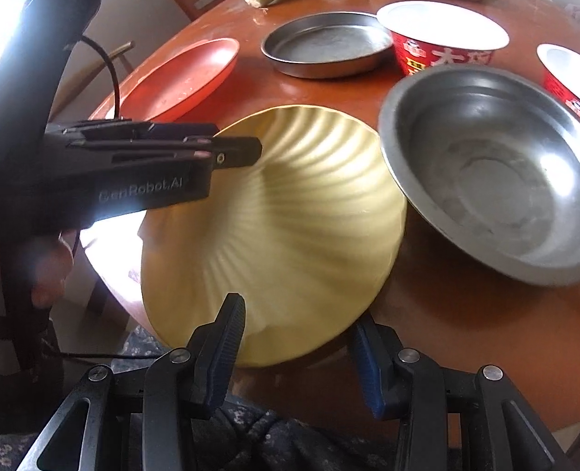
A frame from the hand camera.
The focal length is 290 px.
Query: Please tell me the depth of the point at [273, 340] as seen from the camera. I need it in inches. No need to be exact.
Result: 4 in, roughly.
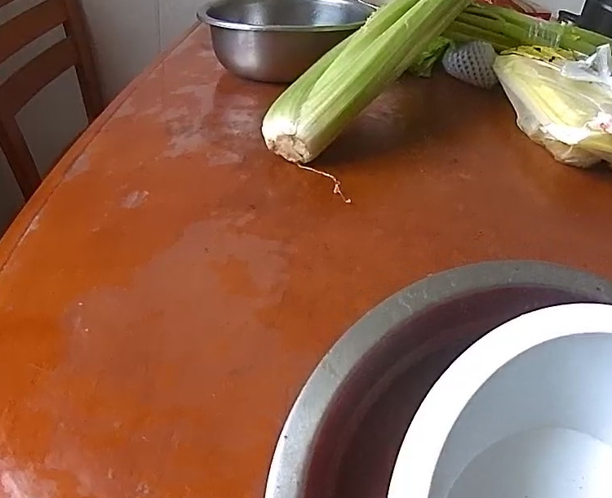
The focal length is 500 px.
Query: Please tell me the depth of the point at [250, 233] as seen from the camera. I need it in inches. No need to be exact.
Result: 11 in, roughly.
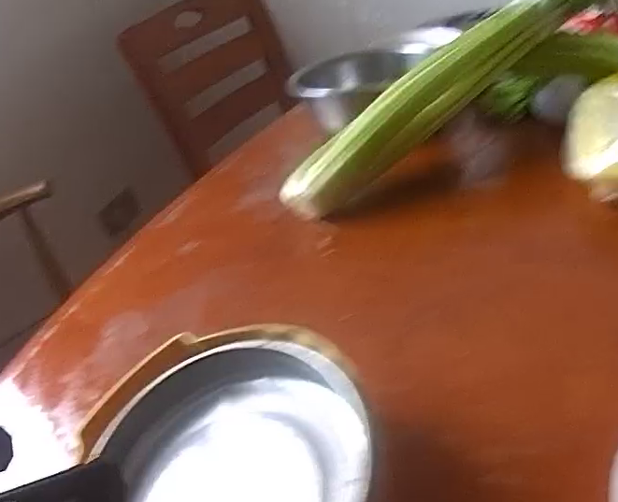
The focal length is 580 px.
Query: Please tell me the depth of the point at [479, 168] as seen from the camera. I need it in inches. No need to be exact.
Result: 18 in, roughly.
